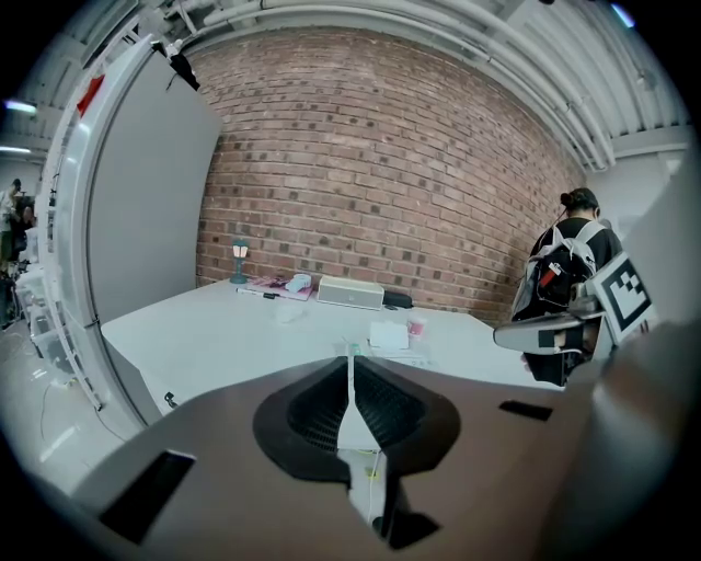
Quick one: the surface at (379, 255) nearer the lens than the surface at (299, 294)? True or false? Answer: False
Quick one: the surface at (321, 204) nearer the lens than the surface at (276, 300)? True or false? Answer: False
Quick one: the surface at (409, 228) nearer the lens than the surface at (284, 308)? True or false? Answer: False
